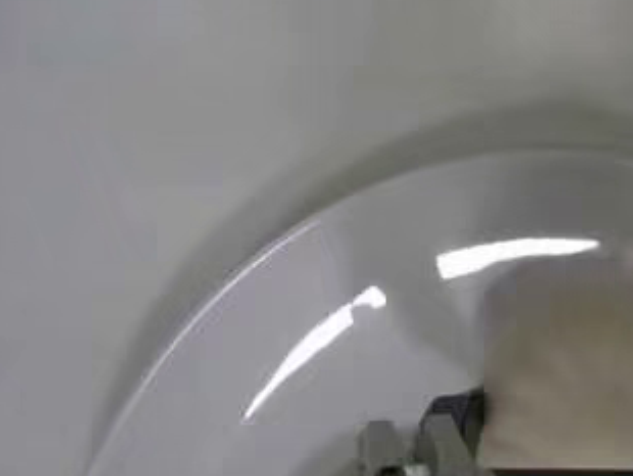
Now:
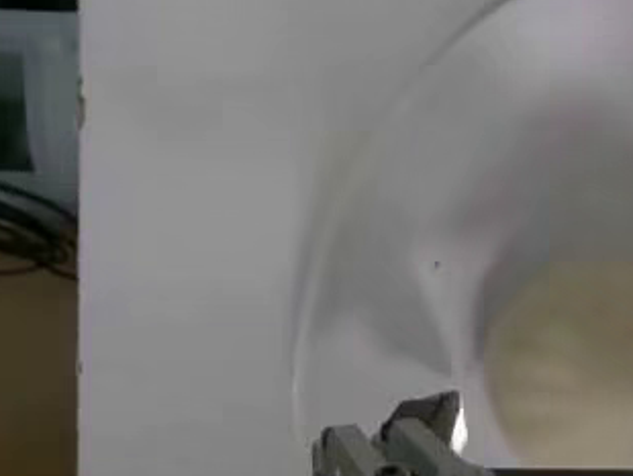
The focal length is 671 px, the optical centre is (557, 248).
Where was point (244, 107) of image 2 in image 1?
[31, 320]
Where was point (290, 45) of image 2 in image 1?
[83, 255]
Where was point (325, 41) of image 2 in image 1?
[120, 250]
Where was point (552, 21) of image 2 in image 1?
[349, 234]
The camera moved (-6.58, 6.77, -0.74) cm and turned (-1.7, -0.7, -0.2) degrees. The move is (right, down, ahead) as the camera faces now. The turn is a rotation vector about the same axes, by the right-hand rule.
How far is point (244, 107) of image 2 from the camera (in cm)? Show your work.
In image 1: (31, 320)
Lens distortion: small
Without the rotation = (31, 320) rotated by (1.7, 0.7, 0.2) degrees = (45, 298)
Parallax in x = 45 − 244 = -199 px
Pixels from centre = 45 − 557 = -512 px
Depth = (focal length × move right − pixels from centre × move ahead) ÷ parallax = (671 × (-6.58) − (-512) × (-0.74)) ÷ (-199) = (-4415.18 − 378.88) ÷ (-199) = -4794.06 ÷ (-199) = 24.1 cm
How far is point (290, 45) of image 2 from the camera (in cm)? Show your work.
In image 1: (83, 255)
Lens distortion: small
Without the rotation = (83, 255) rotated by (1.7, 0.7, 0.2) degrees = (95, 233)
Parallax in x = 95 − 290 = -195 px
Pixels from centre = 95 − 557 = -462 px
Depth = (focal length × move right − pixels from centre × move ahead) ÷ parallax = (671 × (-6.58) − (-462) × (-0.74)) ÷ (-195) = (-4415.18 − 341.88) ÷ (-195) = -4757.06 ÷ (-195) = 24.4 cm
